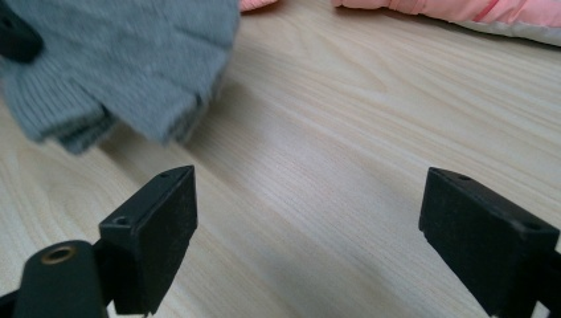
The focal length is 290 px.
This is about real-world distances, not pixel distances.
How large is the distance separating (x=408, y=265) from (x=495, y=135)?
0.302ft

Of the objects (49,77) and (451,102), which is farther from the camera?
(451,102)

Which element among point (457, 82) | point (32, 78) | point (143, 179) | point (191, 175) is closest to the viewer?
point (191, 175)

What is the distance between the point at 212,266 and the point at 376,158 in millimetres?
99

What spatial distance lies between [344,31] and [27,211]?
225mm

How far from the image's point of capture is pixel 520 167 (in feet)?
0.482

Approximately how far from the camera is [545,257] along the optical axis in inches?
2.36

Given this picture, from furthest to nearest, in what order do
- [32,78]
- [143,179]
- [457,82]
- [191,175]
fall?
[457,82], [143,179], [32,78], [191,175]

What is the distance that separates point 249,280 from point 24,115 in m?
0.115

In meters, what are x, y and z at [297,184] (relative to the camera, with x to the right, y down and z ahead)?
(0.009, 0.013, 0.149)

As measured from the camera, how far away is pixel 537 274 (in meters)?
0.061

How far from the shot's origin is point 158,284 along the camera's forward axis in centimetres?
6.8

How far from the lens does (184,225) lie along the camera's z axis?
3.26 inches

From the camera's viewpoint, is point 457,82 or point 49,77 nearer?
point 49,77

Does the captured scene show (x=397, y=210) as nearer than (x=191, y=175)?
No

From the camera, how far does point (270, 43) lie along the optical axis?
20.8 centimetres

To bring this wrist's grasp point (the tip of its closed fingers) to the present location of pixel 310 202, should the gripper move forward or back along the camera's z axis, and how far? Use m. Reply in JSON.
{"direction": "forward", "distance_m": 0.031}

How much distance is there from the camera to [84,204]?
149mm

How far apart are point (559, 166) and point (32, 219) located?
27.1 cm

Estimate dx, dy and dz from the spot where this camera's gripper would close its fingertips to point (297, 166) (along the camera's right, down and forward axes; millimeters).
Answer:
(0, -3, 42)

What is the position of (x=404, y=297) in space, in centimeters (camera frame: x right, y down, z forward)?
(5.2, 5.8, 11.9)

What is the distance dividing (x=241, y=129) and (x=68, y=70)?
0.283 feet

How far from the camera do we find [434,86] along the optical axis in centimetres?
17.8

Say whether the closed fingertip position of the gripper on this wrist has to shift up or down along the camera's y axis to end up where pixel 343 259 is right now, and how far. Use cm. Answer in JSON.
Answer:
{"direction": "down", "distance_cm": 3.8}

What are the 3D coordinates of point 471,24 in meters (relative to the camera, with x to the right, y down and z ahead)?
(0.130, -0.091, 0.193)

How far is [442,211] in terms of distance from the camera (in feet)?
0.281

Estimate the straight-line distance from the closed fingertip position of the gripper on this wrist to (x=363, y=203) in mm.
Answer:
46
